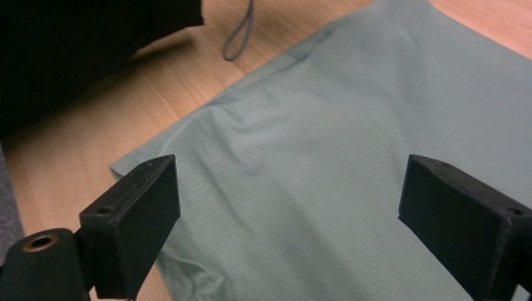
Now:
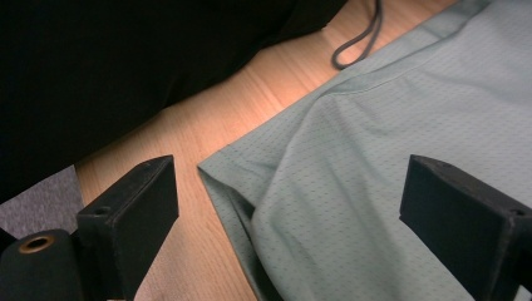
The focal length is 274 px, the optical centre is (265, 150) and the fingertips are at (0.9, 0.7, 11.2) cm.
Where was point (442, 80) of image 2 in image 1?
[292, 91]
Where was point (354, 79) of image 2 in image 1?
[229, 94]
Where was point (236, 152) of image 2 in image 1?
[140, 155]
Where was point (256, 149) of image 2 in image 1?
[158, 152]
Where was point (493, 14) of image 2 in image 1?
[333, 40]
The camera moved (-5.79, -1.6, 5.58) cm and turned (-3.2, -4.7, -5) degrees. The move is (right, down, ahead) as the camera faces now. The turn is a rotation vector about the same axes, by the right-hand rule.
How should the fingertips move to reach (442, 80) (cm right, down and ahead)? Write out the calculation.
In image 1: (292, 91)
Lens distortion: small
Without the rotation = (292, 91) rotated by (3.2, 4.7, 5) degrees = (321, 78)
Disparity in x = 321 − 442 = -121 px
Pixels from centre = 321 − 265 = 56 px
Depth = (focal length × move right − pixels from centre × move ahead) ÷ disparity = (274 × (-5.79) − 56 × 5.58) ÷ (-121) = (-1586.46 − 312.48) ÷ (-121) = -1898.94 ÷ (-121) = 15.7 cm
Right of the camera = (x − centre x) × depth ÷ focal length = (442 − 265) × 15.7 ÷ 274 = 10.1 cm
Down from the camera = (y − centre y) × depth ÷ focal length = (80 − 150) × 15.7 ÷ 274 = -4.0 cm
From the fingertips = (right, down, depth) − fingertips = (10.1, -4.0, 15.7) − (0.9, 0.7, 11.2) = (9.2, -4.7, 4.5) cm
Would closing now pinch that exact spot? no
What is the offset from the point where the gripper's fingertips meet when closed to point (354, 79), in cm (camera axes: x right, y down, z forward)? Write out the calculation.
In image 1: (229, 94)
Lens distortion: small
Without the rotation = (229, 94) rotated by (3.2, 4.7, 5) degrees = (257, 76)
Disparity in x = 257 − 354 = -97 px
Pixels from centre = 257 − 265 = -8 px
Depth = (focal length × move right − pixels from centre × move ahead) ÷ disparity = (274 × (-5.79) − (-8) × 5.58) ÷ (-97) = (-1586.46 − (-44.64)) ÷ (-97) = -1541.82 ÷ (-97) = 15.9 cm
Right of the camera = (x − centre x) × depth ÷ focal length = (354 − 265) × 15.9 ÷ 274 = 5.2 cm
Down from the camera = (y − centre y) × depth ÷ focal length = (79 − 150) × 15.9 ÷ 274 = -4.1 cm
From the fingertips = (right, down, depth) − fingertips = (5.2, -4.1, 15.9) − (0.9, 0.7, 11.2) = (4.3, -4.8, 4.7) cm
Would closing now pinch that exact spot? no
